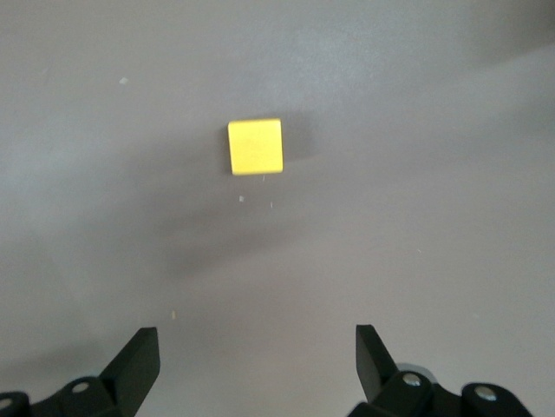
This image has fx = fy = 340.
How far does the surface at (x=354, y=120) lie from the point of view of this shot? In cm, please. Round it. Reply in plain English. It's roughly 36cm from the lens.
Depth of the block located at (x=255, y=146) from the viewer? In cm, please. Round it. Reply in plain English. Approximately 33cm.
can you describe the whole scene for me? it's a view of a smooth grey surface with soft shadows and a few tiny pale specks on it. a yellow block lies on its own in the upper middle part. the black fingers of a gripper reach in from the bottom left and bottom right corners, and they aren't holding anything.
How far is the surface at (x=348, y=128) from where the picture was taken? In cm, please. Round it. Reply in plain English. It's 36cm away.
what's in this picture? a small yellow block sits on a plain grey surface, with two black gripper fingers poking in at the bottom.
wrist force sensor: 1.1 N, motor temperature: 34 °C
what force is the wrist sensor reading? 1.1 N
